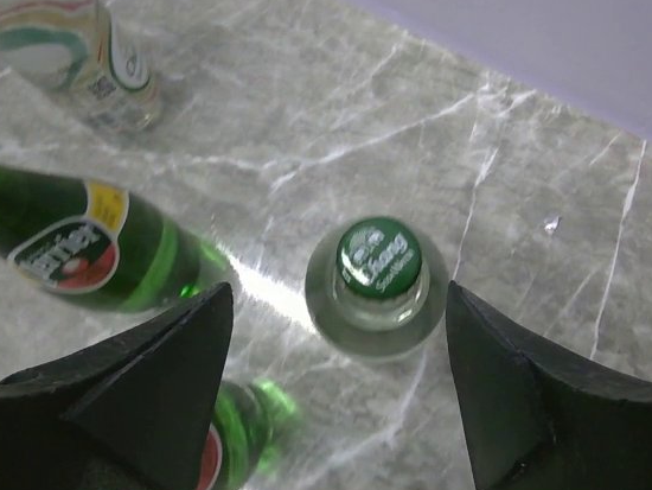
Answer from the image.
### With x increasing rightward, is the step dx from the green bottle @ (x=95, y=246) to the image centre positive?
yes

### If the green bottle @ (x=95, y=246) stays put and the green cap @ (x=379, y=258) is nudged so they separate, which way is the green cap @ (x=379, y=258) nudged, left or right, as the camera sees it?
right

